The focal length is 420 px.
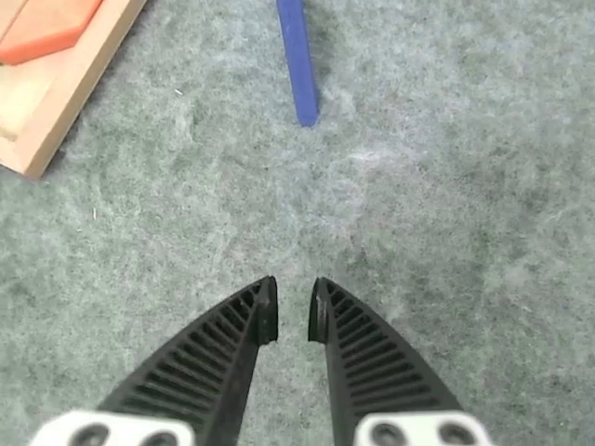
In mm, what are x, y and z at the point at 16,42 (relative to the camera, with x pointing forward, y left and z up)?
(162, 113, 70)

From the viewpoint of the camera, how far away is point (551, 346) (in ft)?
0.534

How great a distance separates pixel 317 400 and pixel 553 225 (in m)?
0.117

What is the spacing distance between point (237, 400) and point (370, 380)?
0.030 metres

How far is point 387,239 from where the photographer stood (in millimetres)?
167

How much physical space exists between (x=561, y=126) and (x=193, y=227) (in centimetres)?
15.9

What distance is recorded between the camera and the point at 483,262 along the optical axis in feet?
0.548

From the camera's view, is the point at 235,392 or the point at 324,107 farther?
the point at 324,107

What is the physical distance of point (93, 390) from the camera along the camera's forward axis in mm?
153

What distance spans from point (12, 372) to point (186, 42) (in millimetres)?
145

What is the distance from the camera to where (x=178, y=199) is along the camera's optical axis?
0.546ft

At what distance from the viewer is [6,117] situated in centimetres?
16.7

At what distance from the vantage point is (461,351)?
0.161 meters

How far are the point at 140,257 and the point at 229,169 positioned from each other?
4.8 cm

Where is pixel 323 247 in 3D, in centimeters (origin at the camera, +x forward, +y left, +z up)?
(16.5, -0.6, -1.0)

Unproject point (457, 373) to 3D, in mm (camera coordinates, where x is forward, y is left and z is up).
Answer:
(159, -57, -57)

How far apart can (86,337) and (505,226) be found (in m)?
0.168

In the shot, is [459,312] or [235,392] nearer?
[235,392]

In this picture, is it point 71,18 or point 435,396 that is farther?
point 71,18

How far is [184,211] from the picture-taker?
0.543 ft

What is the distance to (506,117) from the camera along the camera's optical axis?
0.179m
